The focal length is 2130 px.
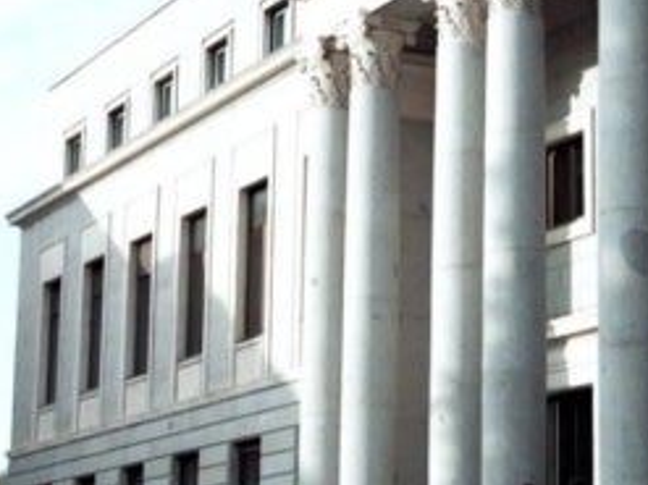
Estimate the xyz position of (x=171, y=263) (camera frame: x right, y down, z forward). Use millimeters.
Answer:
(-2999, 415, 42130)

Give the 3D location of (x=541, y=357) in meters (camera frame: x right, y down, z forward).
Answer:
(2.82, 1.50, 27.56)

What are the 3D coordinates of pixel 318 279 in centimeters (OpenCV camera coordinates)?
(-8, 57, 3316)

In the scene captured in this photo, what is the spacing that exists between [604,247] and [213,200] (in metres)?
16.1

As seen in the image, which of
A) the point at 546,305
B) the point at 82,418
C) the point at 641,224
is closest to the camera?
the point at 641,224

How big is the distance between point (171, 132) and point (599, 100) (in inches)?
702

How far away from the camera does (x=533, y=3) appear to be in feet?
93.6

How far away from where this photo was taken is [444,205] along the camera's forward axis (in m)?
29.2

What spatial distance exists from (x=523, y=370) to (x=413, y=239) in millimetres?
6532

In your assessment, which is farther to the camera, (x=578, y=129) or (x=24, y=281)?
(x=24, y=281)

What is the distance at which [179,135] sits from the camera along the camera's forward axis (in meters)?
42.7

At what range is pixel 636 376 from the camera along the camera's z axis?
985 inches

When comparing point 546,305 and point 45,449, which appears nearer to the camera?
point 546,305

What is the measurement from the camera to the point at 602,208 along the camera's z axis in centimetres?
2583

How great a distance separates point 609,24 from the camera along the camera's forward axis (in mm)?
26279

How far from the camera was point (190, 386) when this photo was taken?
4062 cm

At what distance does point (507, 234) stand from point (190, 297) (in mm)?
14828

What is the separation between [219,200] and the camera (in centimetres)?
4053

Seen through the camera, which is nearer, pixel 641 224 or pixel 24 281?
pixel 641 224

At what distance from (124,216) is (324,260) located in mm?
12506

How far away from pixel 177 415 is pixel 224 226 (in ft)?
12.6

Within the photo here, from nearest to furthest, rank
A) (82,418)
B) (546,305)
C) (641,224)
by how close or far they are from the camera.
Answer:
(641,224) → (546,305) → (82,418)

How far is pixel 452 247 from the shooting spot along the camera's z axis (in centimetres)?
2880
